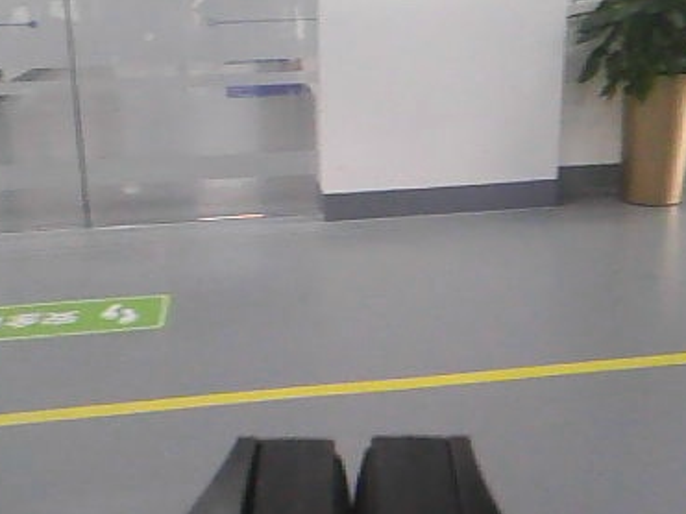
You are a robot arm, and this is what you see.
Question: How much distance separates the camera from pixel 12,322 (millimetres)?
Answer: Approximately 2580 mm.

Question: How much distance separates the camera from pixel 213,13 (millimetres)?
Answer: Approximately 3240 mm.

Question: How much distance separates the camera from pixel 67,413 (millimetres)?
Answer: Approximately 2075 mm.

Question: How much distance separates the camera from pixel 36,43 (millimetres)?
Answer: Approximately 3192 mm.

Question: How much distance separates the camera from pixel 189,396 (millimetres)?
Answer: Approximately 2134 mm.

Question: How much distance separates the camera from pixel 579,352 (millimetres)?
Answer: Approximately 2323 mm.

